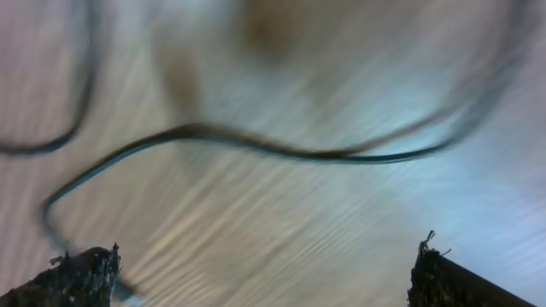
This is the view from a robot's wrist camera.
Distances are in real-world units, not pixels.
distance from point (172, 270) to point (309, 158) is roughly 13.9 cm
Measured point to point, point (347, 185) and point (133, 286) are 18.7 cm apart.
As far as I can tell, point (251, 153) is 17.1 cm from the camera.
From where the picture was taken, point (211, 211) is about 19.5 cm away.
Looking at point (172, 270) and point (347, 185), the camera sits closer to point (347, 185).
